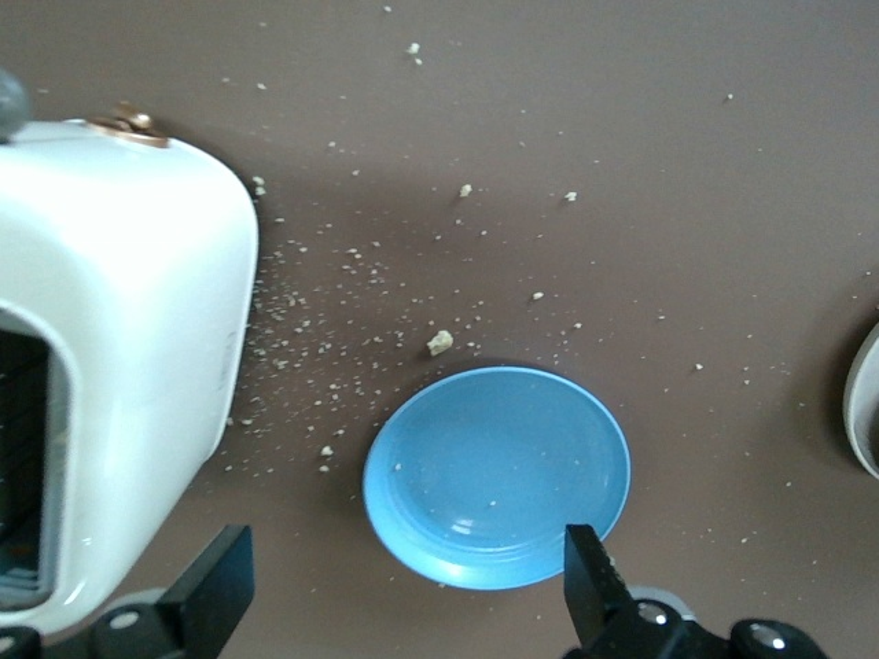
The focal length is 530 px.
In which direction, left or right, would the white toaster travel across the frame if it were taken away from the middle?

Left.

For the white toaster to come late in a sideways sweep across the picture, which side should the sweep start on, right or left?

Right.

